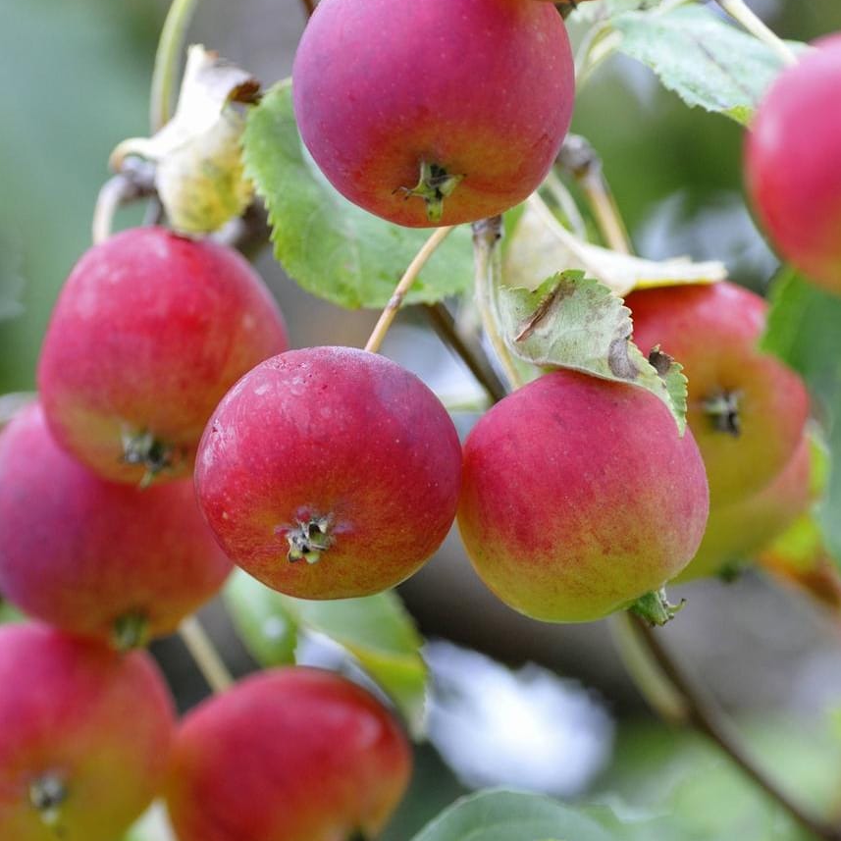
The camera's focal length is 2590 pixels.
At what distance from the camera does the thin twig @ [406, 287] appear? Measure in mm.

287

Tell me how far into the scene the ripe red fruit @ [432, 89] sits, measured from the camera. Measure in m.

0.26

